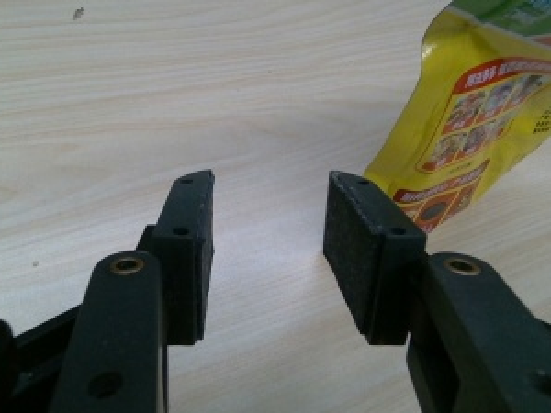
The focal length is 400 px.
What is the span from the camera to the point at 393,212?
9.1cm

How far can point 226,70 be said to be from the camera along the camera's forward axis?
0.252m

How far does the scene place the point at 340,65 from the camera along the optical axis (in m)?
0.281

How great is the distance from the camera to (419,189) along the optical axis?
14.8 cm

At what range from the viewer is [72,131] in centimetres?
19.6

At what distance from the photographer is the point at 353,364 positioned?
0.512 feet

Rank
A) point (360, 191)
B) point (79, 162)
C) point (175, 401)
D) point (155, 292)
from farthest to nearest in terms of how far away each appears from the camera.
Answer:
point (79, 162) → point (175, 401) → point (360, 191) → point (155, 292)

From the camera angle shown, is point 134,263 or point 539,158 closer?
point 134,263

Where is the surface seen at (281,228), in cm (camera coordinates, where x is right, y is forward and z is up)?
(0.3, 18.8, -1.0)

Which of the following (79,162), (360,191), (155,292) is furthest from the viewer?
(79,162)

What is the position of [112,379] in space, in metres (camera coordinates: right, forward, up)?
(-0.021, 0.050, -0.023)

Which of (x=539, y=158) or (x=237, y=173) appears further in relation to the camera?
(x=539, y=158)

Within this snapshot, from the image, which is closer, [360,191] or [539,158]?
[360,191]

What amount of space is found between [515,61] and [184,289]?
0.390 ft

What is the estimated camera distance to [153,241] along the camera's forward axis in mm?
78

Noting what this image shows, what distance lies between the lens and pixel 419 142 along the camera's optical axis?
0.423 feet

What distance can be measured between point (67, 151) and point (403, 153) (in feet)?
0.506

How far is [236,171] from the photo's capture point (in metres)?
0.202

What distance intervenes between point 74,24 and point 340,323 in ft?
0.803

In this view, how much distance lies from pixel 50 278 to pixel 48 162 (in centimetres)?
6.2

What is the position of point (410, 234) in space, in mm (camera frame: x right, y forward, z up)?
(27, 82, -6)

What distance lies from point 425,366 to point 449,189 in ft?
0.340

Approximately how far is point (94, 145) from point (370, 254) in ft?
0.529
